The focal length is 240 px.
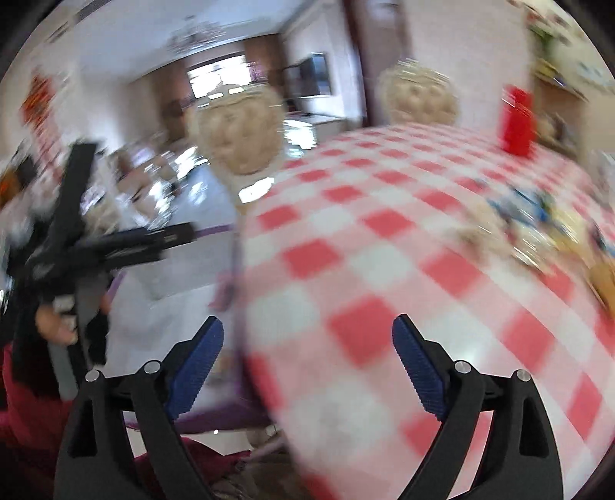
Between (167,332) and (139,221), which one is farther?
(139,221)

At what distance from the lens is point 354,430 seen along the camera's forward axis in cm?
12.3

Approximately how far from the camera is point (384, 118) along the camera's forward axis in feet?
7.90

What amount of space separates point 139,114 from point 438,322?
17.604 ft

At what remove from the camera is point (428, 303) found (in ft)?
0.62

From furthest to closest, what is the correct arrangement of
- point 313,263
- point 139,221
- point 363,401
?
1. point 139,221
2. point 313,263
3. point 363,401

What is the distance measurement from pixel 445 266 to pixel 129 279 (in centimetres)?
50.1

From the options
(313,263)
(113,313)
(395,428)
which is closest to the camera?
(395,428)

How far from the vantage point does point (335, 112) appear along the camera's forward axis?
2903mm

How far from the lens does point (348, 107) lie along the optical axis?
2520mm

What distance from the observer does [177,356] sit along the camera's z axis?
74 millimetres

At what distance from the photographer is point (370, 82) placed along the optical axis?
2077 mm

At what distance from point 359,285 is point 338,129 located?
3.12 meters

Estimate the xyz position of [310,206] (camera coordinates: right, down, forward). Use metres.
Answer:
(0.003, -0.074, 0.353)

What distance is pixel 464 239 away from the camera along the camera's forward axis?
24.2 centimetres

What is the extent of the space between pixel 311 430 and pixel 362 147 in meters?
0.61

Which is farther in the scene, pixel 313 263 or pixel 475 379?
pixel 313 263

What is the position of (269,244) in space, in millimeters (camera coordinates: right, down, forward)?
(-49, -14, 296)

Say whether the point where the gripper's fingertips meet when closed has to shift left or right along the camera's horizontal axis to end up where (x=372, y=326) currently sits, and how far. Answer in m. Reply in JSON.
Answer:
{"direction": "right", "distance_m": 0.051}

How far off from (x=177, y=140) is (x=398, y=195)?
5.14 meters

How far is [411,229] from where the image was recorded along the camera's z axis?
0.27 meters

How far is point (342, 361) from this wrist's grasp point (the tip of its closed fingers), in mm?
61

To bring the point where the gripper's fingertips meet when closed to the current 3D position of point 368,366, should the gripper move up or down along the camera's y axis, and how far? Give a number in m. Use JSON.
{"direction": "down", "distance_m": 0.045}

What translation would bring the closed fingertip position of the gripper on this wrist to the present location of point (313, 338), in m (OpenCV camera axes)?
(0.003, 0.031, 0.056)

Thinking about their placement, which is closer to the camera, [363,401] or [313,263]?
[363,401]

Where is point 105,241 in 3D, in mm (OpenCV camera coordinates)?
(-141, -10, 120)

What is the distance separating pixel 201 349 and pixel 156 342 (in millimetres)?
358
